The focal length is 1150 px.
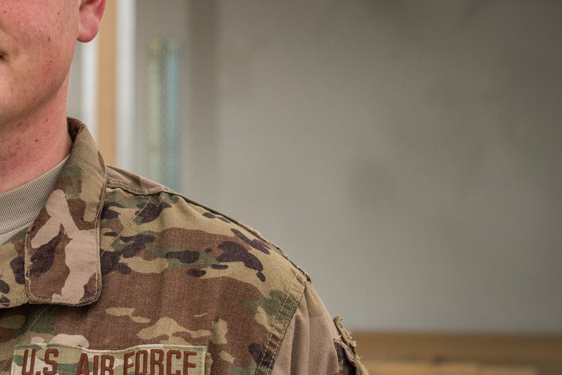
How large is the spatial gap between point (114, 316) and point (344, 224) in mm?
2938

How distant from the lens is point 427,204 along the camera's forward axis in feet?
13.0

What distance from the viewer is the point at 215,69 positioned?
394 cm

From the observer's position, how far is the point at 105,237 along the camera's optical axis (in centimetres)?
111

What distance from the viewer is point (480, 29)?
3.93 metres

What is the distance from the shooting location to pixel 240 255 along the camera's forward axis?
3.60ft

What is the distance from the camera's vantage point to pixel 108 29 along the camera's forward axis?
2.77m

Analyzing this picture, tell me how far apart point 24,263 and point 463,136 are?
119 inches

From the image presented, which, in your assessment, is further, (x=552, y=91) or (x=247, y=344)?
(x=552, y=91)

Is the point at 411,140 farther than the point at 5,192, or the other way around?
the point at 411,140

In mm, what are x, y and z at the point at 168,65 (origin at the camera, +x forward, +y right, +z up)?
(3934, -387, 421)

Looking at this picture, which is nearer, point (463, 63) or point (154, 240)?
point (154, 240)

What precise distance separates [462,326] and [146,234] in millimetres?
2955

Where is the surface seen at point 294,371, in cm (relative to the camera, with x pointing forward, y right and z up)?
(107, 1, -17)

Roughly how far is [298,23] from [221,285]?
9.67ft

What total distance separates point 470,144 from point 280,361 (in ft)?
9.75

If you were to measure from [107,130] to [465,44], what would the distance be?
1.61m

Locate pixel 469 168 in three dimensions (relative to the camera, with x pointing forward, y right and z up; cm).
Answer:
(394, 63, 7)

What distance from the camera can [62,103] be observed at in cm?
113

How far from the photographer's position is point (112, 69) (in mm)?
2775

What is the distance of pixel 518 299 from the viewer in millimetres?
3950
